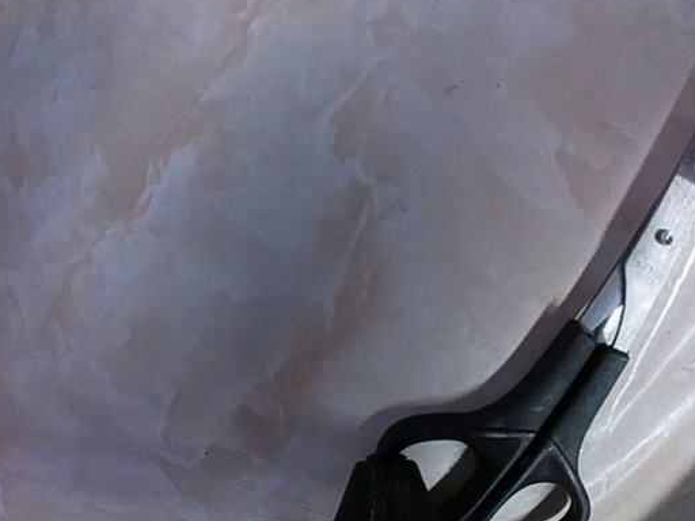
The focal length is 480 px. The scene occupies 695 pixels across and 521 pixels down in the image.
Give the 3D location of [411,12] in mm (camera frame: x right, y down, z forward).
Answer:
(12, -46, 81)

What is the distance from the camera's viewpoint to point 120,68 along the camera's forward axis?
0.275 feet

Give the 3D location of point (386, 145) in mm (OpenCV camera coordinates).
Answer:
(7, -21, 86)

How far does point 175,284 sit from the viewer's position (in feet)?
0.30

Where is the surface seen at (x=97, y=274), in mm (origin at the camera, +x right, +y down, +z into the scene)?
(-53, 3, 92)

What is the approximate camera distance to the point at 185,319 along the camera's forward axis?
0.09m

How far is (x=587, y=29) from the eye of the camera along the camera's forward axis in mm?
80

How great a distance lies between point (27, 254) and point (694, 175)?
149 millimetres

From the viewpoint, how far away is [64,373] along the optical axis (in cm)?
9.7

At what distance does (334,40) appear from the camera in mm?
82

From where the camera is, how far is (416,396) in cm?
9.6

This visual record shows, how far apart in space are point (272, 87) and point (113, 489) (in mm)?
103

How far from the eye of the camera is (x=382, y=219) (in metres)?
0.09

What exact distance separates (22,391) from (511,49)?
0.444 ft

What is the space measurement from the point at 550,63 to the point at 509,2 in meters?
0.01

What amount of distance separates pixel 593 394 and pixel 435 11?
8.5 cm

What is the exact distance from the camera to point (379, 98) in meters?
0.08

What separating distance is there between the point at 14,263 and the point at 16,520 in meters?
0.08
